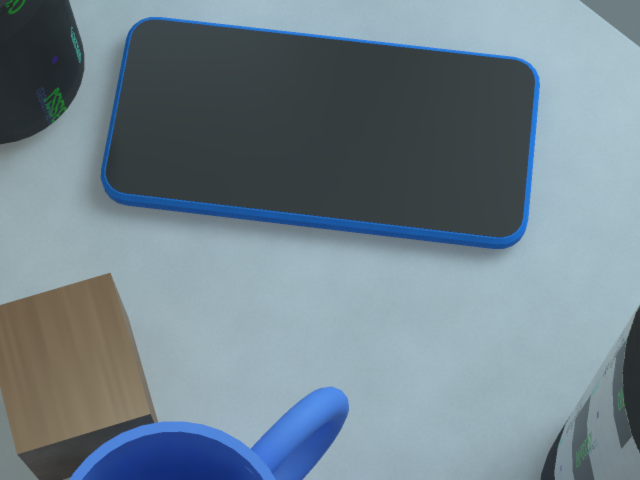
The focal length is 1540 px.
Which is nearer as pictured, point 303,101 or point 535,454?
point 535,454

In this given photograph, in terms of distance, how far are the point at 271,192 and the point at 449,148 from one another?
65 mm

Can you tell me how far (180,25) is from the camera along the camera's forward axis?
566 millimetres

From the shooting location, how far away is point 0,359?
0.48m

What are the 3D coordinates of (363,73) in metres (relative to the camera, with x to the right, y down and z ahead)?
(0.016, -0.060, 0.559)

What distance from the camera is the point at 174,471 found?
484 mm

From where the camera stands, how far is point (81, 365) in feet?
1.57

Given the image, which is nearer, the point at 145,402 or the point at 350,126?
the point at 145,402

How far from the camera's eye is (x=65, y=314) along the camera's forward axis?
48.5cm

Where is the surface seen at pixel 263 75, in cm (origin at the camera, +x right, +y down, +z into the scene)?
(-2.0, -6.0, 55.8)

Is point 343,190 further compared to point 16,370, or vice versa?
point 343,190

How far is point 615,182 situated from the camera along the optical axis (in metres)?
0.55

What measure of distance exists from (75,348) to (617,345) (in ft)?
0.58

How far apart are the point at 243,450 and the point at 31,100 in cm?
16.4

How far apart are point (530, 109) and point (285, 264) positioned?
0.10 metres

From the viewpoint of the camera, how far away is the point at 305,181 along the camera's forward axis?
21.41 inches

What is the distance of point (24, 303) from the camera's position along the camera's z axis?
0.49 m

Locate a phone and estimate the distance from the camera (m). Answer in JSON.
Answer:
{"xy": [323, 132], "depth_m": 0.550}
